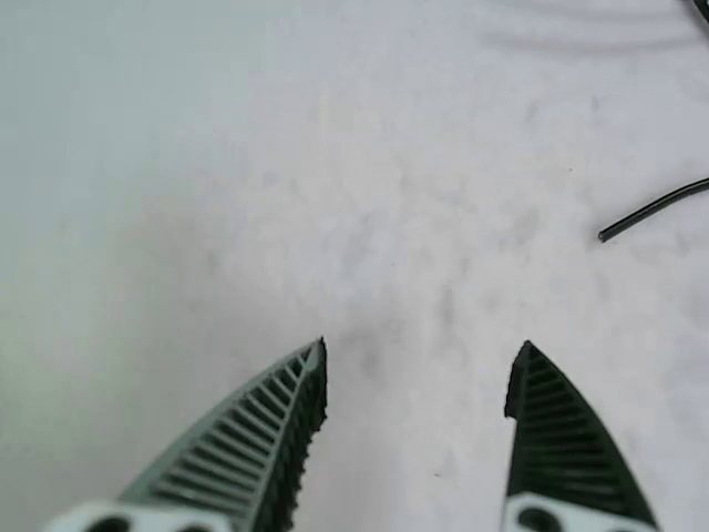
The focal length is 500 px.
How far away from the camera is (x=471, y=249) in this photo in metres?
0.167

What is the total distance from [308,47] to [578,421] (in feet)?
0.531

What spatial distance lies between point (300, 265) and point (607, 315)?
3.90 inches

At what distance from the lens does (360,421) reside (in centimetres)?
15.7

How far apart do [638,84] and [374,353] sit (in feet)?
0.423

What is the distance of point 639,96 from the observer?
173 mm

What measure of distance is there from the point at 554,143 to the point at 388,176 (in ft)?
0.188

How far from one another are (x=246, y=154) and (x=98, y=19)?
98 mm

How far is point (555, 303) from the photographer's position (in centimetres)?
15.9

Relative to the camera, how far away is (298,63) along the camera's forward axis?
0.196m

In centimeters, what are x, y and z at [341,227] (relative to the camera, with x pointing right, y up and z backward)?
(0.0, 1.1, -17.6)

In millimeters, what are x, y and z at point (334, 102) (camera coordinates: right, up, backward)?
(-3, 59, -189)

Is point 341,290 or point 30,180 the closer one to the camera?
point 341,290

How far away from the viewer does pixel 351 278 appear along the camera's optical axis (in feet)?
0.559

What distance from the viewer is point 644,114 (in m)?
0.171

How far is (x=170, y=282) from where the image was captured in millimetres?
180

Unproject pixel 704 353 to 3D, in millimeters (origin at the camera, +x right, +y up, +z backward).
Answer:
(107, -28, -149)

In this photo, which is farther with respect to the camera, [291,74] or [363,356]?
[291,74]

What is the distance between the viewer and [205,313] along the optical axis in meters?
0.175

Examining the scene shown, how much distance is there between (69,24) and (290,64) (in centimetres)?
10.4

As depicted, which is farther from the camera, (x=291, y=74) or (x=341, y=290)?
(x=291, y=74)
